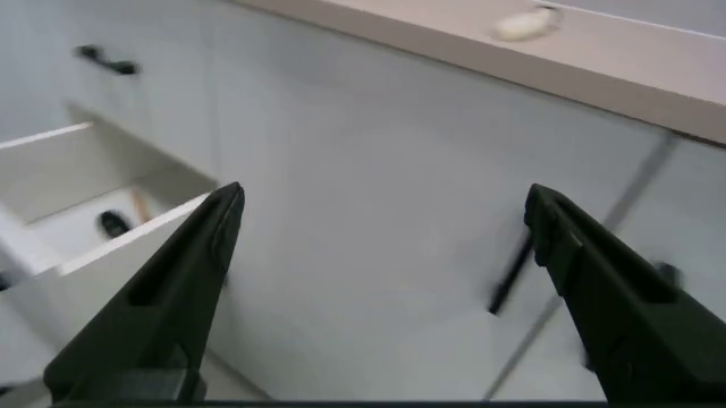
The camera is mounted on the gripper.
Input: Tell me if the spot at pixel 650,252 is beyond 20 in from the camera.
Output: No
